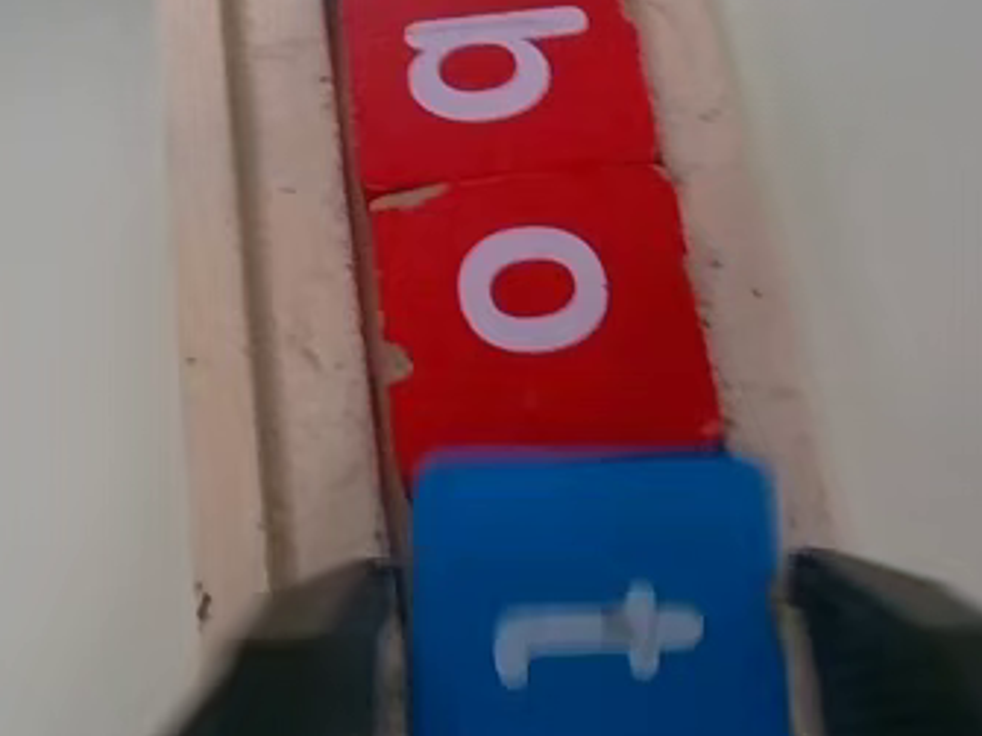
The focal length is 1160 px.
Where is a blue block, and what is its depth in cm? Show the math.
Location: (596, 652)
Edges: (412, 651), (778, 642)
Size in pixels = √((778 − 412)² + (651 − 642)²) = 366 px
True size ≈ 3.0 cm
Distance = focal length × true size ÷ size in pixels = 1160 × 3.0 ÷ 366 = 9.5 cm
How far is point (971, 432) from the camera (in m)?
0.121
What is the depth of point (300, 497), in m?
0.109
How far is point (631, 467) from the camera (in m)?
0.095
